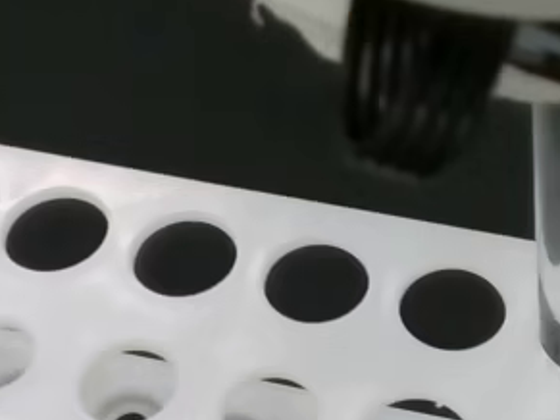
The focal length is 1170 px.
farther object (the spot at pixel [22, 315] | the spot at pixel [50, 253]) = The spot at pixel [50, 253]
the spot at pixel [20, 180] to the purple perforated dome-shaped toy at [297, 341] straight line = Not in the image
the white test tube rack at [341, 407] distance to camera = 8.8 in
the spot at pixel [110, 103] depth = 16.1 in
